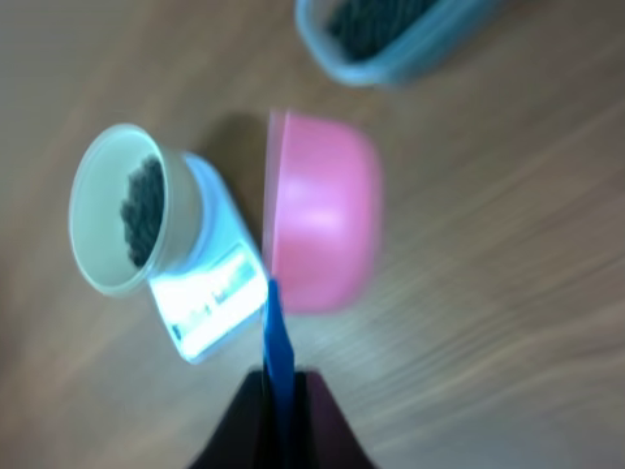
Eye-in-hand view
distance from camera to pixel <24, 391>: 69.6 cm
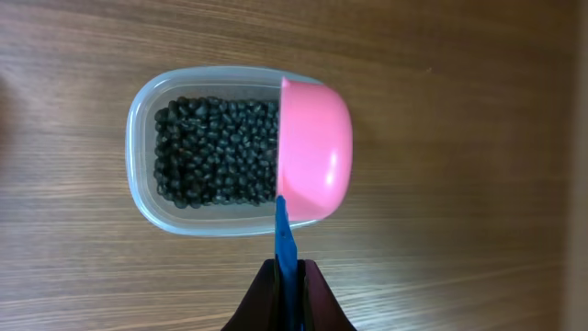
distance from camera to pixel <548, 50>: 40.4 cm
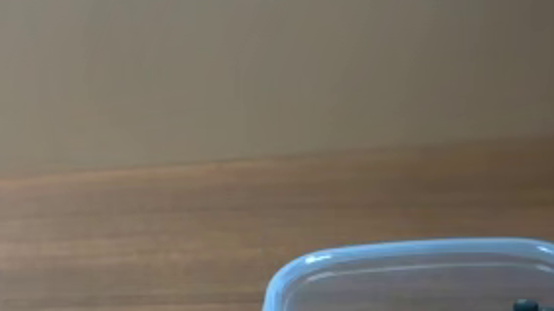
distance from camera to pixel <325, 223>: 51.0 cm
